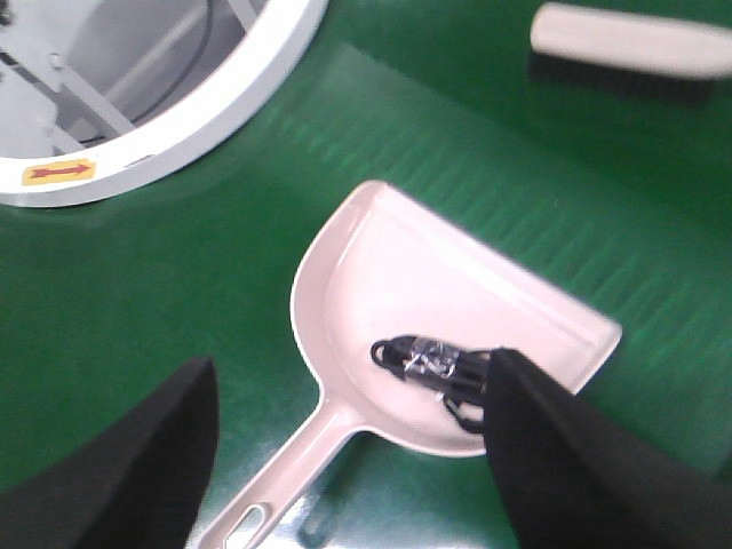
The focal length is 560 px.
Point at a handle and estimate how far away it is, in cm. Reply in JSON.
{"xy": [283, 479], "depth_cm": 35.9}
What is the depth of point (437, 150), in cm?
51.2
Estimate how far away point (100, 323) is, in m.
0.530
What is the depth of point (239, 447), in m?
0.450
